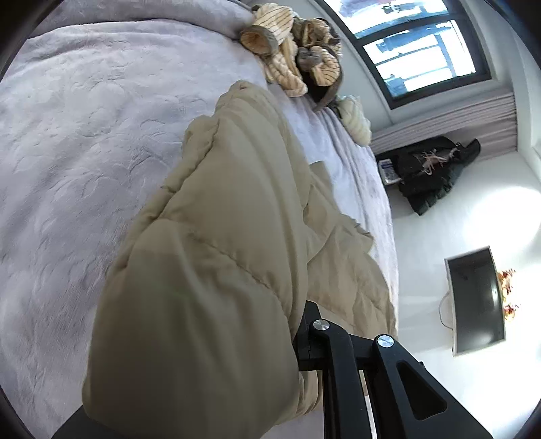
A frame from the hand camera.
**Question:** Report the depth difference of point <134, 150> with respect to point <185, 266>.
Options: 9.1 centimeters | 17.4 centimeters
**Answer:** 9.1 centimeters

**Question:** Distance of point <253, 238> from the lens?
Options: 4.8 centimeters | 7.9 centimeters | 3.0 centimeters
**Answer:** 7.9 centimeters

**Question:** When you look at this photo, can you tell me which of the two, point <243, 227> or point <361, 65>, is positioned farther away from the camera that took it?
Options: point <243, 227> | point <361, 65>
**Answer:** point <361, 65>

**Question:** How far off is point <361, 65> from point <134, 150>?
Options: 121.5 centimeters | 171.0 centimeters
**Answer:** 171.0 centimeters

